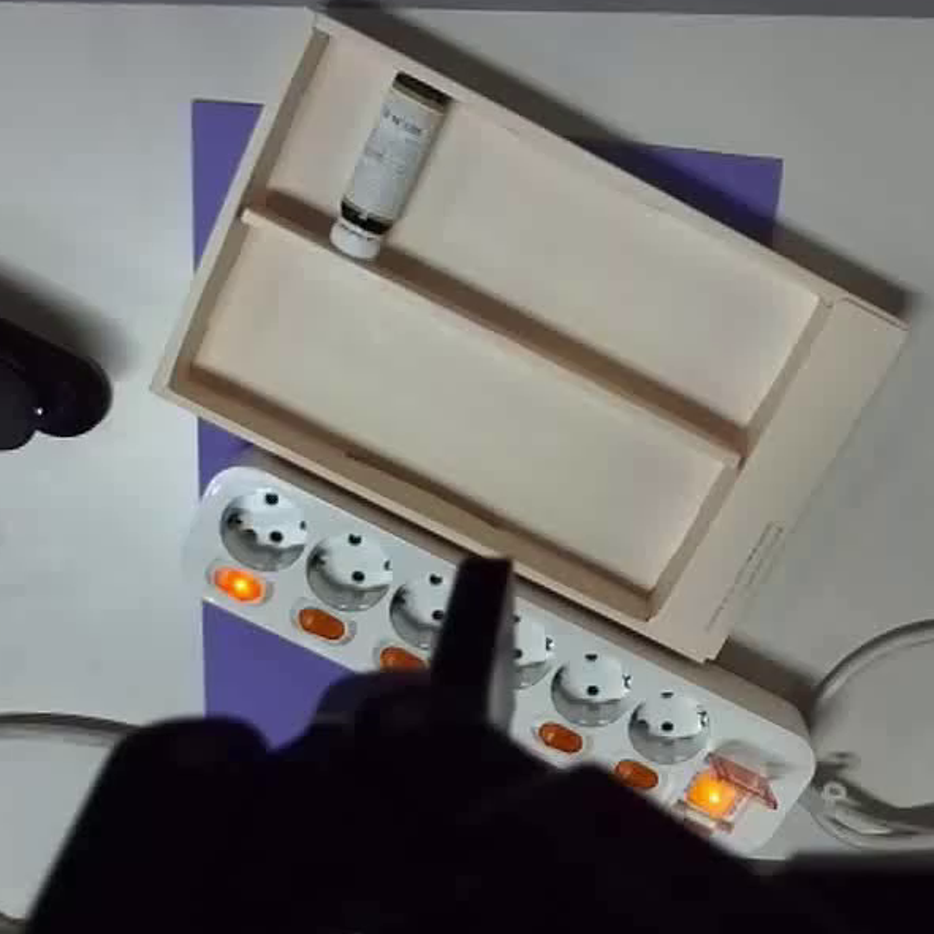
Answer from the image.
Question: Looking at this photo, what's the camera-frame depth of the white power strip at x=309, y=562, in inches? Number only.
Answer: 21

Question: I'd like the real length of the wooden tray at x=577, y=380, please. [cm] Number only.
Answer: 28

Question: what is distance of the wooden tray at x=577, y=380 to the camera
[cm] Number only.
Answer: 52

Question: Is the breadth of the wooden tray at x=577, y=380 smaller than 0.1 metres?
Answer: Nope

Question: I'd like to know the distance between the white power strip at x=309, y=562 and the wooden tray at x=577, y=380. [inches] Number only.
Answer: 6

